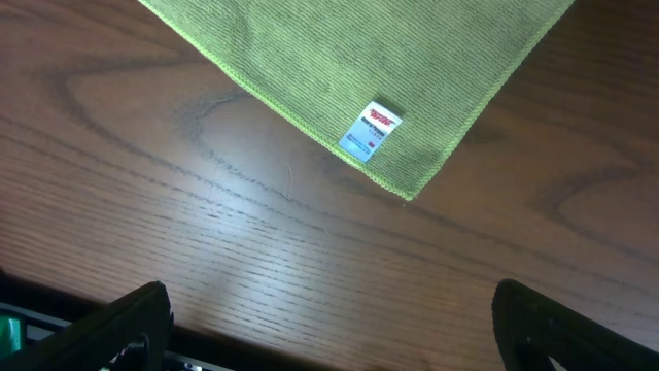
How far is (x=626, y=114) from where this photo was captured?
192 millimetres

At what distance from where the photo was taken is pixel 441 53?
0.634 ft

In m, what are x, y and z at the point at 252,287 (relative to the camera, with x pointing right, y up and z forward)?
(-0.054, -0.076, 0.247)

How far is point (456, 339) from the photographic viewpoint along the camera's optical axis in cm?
23.9

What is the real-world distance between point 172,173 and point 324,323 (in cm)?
15.4

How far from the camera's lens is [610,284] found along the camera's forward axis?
0.22 metres

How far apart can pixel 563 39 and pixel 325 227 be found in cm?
17.9

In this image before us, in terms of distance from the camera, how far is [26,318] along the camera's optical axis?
25.2cm

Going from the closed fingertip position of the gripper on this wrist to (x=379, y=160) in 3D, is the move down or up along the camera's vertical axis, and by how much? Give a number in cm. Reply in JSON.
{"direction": "up", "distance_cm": 5.0}

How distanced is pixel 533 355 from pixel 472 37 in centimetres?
16.9

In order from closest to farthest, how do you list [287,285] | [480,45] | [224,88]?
[480,45], [224,88], [287,285]

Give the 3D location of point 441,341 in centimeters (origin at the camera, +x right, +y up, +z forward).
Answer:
(8.3, -11.4, 24.1)

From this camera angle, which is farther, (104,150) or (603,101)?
(104,150)

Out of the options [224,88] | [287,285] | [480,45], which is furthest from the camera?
[287,285]

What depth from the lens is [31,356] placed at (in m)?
0.06

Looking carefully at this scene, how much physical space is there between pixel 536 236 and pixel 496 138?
71mm

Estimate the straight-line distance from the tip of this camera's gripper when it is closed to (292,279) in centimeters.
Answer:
15.3

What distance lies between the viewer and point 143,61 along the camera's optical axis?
0.21 metres

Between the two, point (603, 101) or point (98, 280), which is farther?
point (98, 280)

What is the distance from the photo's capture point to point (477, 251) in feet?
0.73

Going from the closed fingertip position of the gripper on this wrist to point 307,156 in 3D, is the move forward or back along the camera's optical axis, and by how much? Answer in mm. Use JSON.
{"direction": "forward", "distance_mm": 123}

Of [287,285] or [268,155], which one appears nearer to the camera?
[268,155]

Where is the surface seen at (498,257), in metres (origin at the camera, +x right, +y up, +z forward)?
(0.115, -0.049, 0.221)

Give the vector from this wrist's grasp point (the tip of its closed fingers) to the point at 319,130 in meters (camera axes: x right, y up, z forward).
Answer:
(-0.004, 0.068, 0.114)

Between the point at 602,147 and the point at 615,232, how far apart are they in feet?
0.18

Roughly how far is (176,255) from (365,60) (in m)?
0.19

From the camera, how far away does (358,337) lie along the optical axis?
0.25m
